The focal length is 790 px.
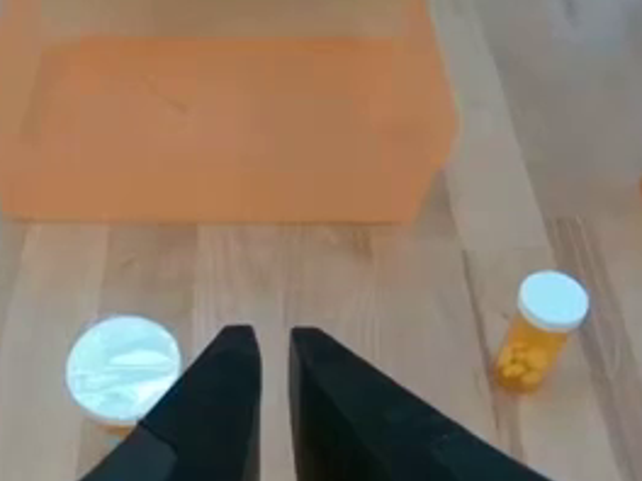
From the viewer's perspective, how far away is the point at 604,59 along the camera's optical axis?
0.53 metres

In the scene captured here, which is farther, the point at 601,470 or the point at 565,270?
the point at 565,270

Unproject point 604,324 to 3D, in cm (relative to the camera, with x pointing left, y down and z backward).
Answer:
(-13.5, 4.1, -40.6)

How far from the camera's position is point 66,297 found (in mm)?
391

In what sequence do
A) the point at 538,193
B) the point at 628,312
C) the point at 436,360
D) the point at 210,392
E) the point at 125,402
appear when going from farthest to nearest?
the point at 538,193, the point at 628,312, the point at 436,360, the point at 125,402, the point at 210,392

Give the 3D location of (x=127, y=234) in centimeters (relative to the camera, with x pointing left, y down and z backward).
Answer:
(10.6, -0.3, -42.0)

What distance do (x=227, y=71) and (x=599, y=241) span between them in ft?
0.80

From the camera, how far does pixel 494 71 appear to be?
1.707ft

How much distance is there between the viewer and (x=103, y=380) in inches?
11.49

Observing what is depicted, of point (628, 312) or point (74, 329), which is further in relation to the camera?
point (628, 312)

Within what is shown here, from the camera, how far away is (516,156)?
0.47 m

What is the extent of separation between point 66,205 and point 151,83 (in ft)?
0.41

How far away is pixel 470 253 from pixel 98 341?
8.22 inches

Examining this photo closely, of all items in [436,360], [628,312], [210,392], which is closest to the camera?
[210,392]

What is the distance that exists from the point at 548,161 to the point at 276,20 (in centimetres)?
19.4

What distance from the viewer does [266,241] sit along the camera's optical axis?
423 mm

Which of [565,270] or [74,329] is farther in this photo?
[565,270]

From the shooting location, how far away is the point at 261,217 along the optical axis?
0.42 m

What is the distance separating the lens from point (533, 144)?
0.48 metres

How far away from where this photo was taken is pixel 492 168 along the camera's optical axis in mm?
467

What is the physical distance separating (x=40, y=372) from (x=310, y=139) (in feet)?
0.56

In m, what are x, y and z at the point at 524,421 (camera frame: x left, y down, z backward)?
(-0.089, 0.081, -0.369)

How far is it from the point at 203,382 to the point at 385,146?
0.31m
